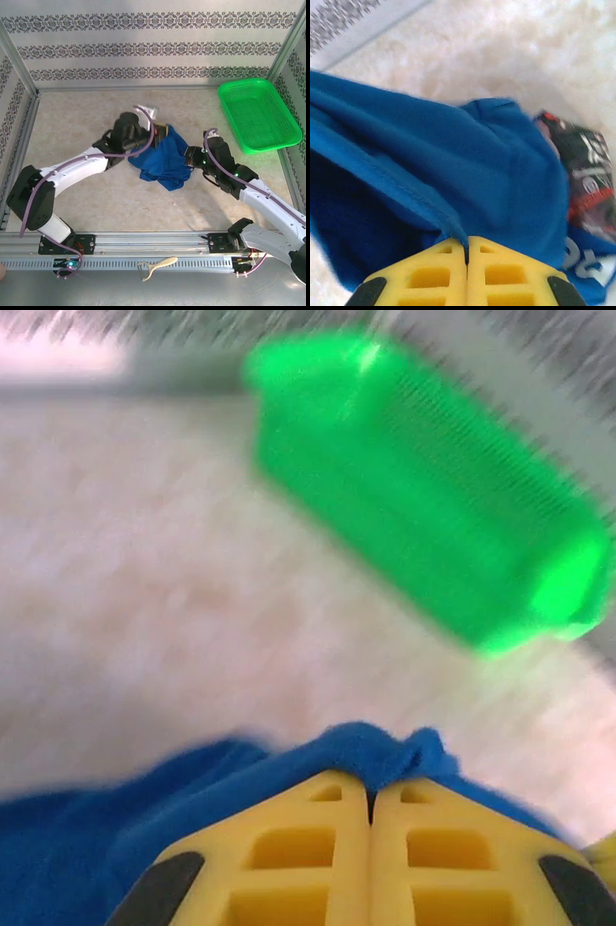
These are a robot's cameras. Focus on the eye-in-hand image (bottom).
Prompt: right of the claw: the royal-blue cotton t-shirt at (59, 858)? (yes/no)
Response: no

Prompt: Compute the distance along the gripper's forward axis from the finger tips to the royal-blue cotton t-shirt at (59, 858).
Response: Around 0.087 m forward.

